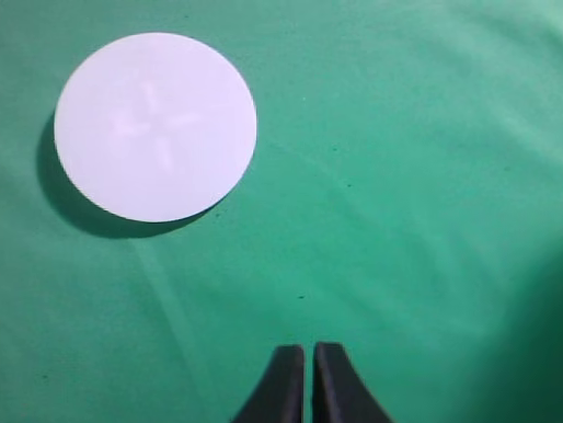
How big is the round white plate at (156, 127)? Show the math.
True span ≈ 12.0 cm
Opposite edges: (54, 127), (256, 127)
Span in the image = 256 - 54 = 202 px
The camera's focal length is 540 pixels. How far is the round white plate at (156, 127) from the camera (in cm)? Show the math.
Distance = focal length · true span / span in the image = 540 · 12.0 / 202 = 32.1 cm
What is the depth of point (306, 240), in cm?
31.5
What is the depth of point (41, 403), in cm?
31.1
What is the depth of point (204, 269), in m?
0.317
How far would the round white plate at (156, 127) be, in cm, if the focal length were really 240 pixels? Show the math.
Distance = focal length · true span / span in the image = 240 · 12.0 / 202 = 14.3 cm
